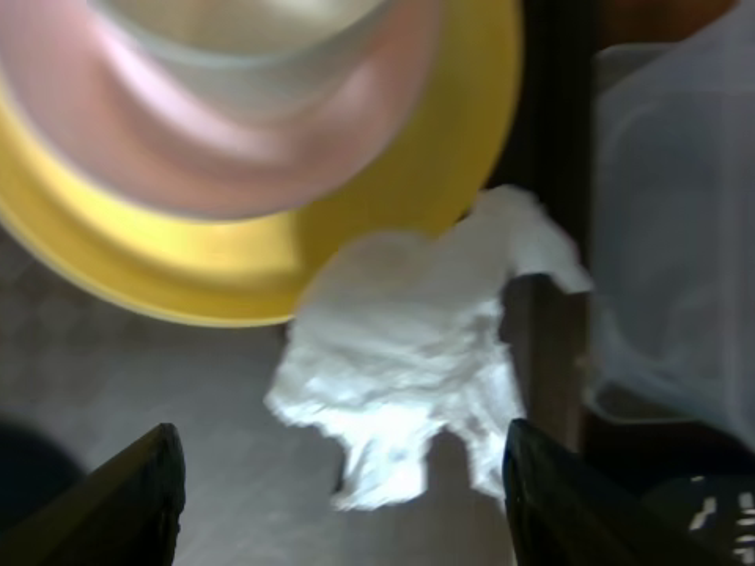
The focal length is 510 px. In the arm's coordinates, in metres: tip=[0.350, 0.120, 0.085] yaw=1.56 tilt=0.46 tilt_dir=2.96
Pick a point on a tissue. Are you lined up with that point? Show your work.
Tissue: pixel (395, 368)
Going straight down, the gripper lands at: (315, 396)
Offset right in the image ≈ 0.025 m
Offset up in the image ≈ 0.009 m
Image right, in the arm's axes = (cos(yaw), sin(yaw)) = (cos(1.56), sin(1.56)) = (0.011, 1.000)
Image up, in the arm's axes = (-sin(yaw), cos(yaw)) = (-1.000, 0.011)
Move = offset right × image right + offset up × image up = 0.025 × (0.011, 1.000) + 0.009 × (-1.000, 0.011) = (-0.009, 0.025) m
New position = tip + move = (0.350, 0.120) + (-0.009, 0.025) = (0.341, 0.145) m
Length of the move = √((-0.009)² + 0.025²) = 0.027 m
Lined up (within 0.02 m)? 0.027 ≥ 0.02, so no
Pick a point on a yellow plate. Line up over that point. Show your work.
Yellow plate: pixel (192, 272)
Going straight down, the gripper lands at: (315, 396)
Offset right in the image ≈ -0.042 m
Offset up in the image ≈ 0.039 m
Image right, in the arm's axes = (cos(yaw), sin(yaw)) = (cos(1.56), sin(1.56)) = (0.011, 1.000)
Image up, in the arm's axes = (-sin(yaw), cos(yaw)) = (-1.000, 0.011)
Move = offset right × image right + offset up × image up = -0.042 × (0.011, 1.000) + 0.039 × (-1.000, 0.011) = (-0.039, -0.042) m
New position = tip + move = (0.350, 0.120) + (-0.039, -0.042) = (0.311, 0.078) m
Length of the move = √((-0.039)² + (-0.042)²) = 0.057 m
Lined up to begin with (within 0.02 m)? 0.057 ≥ 0.02, so no
